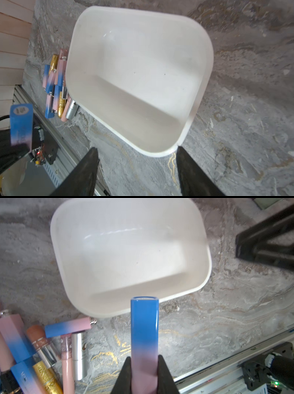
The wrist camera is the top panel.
the held lipstick seen at <21, 126> major axis length: 46 mm.
